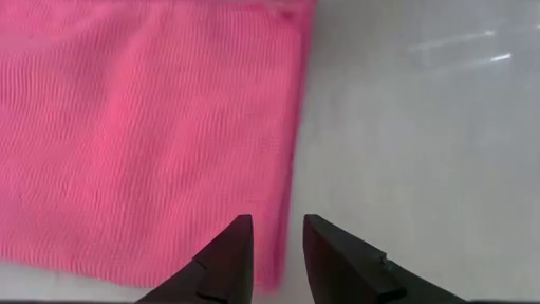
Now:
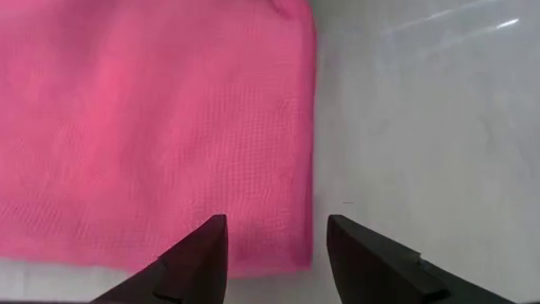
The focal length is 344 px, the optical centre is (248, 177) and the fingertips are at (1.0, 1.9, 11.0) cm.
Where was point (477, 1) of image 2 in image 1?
[474, 36]
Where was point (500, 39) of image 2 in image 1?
[492, 71]
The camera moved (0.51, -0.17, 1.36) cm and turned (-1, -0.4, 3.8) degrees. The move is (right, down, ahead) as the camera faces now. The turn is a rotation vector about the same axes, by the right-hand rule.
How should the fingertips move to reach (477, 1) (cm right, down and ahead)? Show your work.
Match in image 1: (474, 36)
Lens distortion: small, but the parallax is too slight for a reliable depth
Estimated depth ≈ 13.9 cm
Right of the camera ≈ 9.4 cm
Down from the camera ≈ -7.2 cm
Offset = (right, down, depth) - fingertips = (9.4, -7.2, 13.9) - (1.0, 1.9, 11.0) = (8.4, -9.1, 2.9) cm
If I closed now, would that point be between the fingertips? no
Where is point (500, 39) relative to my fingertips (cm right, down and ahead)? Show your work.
Match in image 1: (492, 71)
Lens distortion: small
Without the rotation = (492, 71) rotated by (1, 0.4, -3.8) degrees = (489, 48)
Parallax in x = 489 - 500 = -11 px
Pixels from centre = 489 - 248 = 241 px
Depth = (focal length · move right - pixels from centre · move ahead) / parallax = (344 · 0.51 - 241 · 1.36) / (-11) = (175.44 - 327.76) / (-11) = -152.32 / (-11) = 13.8 cm
Right of the camera ≈ 10.3 cm
Down from the camera ≈ -5.6 cm
Offset = (right, down, depth) - fingertips = (10.3, -5.6, 13.8) - (1.0, 1.9, 11.0) = (9.3, -7.5, 2.8) cm
If I closed now, would that point be between the fingertips? no
